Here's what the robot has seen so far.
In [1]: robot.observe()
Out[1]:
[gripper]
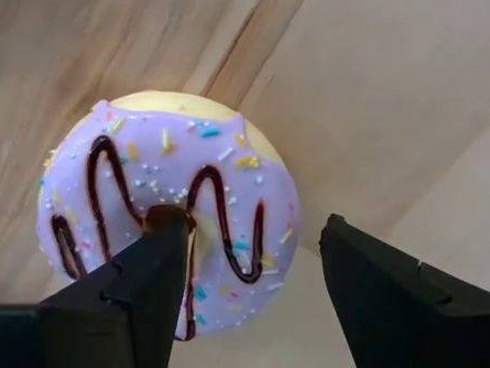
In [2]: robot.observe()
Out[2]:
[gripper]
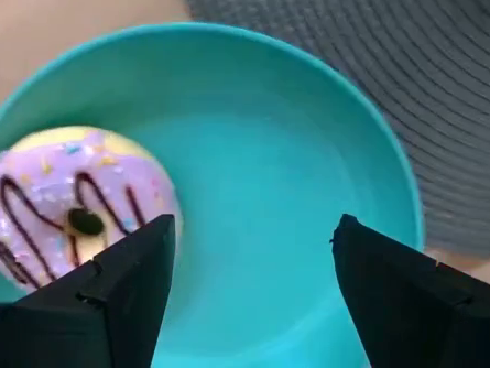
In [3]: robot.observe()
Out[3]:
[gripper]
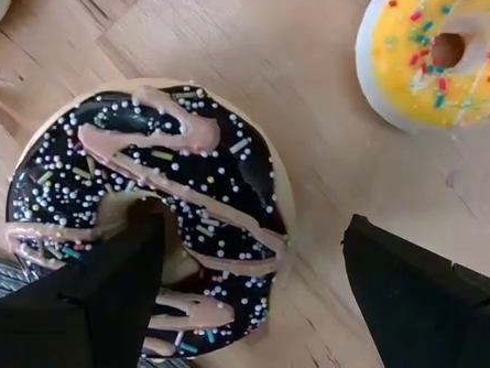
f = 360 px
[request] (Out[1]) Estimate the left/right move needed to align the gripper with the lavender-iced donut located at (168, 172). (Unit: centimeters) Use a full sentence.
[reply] Lining my fingers up with the lavender-iced donut located at (168, 172) takes a sideways move of 2.6 cm to the left.
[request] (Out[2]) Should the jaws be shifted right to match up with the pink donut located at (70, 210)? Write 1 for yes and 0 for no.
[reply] 0
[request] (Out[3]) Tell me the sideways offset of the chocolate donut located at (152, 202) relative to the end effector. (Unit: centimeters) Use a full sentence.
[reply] Centering the tool tip on the chocolate donut located at (152, 202) calls for a sideways translation of 3.1 cm to the left.
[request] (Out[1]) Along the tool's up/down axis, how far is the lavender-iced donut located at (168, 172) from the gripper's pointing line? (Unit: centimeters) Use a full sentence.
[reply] Looking through the wrist camera, the vertical separation between the gripper's forward line and the lavender-iced donut located at (168, 172) is 2.3 cm up.
